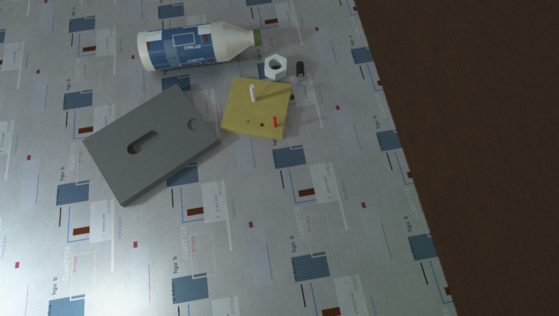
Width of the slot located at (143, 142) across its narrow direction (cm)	2.2
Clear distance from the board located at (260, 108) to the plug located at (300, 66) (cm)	1.6
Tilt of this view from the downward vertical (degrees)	22
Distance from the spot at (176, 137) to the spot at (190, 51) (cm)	15.1
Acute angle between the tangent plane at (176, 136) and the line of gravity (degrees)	90
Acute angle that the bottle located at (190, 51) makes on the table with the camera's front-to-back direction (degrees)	86
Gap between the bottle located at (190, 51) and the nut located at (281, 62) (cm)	2.4
